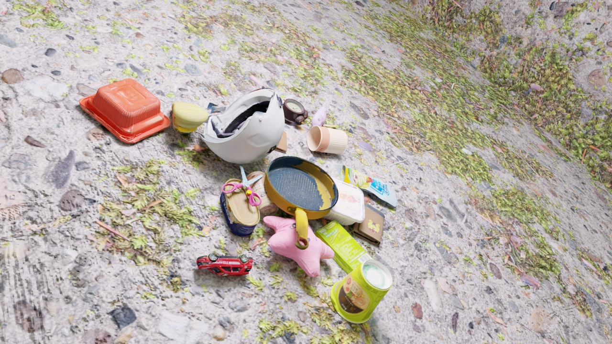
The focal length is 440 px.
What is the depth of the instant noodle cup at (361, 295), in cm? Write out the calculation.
Edges: (379, 262), (341, 316)
Real size across the view ≈ 15.2 cm
Size in pixels = √((379 - 341)² + (316 - 262)²) = 66 px
Distance = focal length × real size / size in pixels = 440 × 15.2 / 66 = 101.3 cm
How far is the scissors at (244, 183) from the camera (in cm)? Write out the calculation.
Edges: (222, 186), (261, 203)
Real size across the view ≈ 10.4 cm
Size in pixels = √((261 - 222)² + (203 - 186)²) = 43 px
Distance = focal length × real size / size in pixels = 440 × 10.4 / 43 = 106.4 cm
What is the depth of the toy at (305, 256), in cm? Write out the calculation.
Edges: (266, 216), (328, 258)
Real size across the view ≈ 17.7 cm
Size in pixels = √((328 - 266)² + (258 - 216)²) = 75 px
Distance = focal length × real size / size in pixels = 440 × 17.7 / 75 = 103.8 cm
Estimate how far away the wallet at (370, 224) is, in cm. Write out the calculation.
Edges: (378, 210), (364, 238)
Real size across the view ≈ 8.7 cm
Size in pixels = √((378 - 364)² + (238 - 210)²) = 31 px
Distance = focal length × real size / size in pixels = 440 × 8.7 / 31 = 123.5 cm
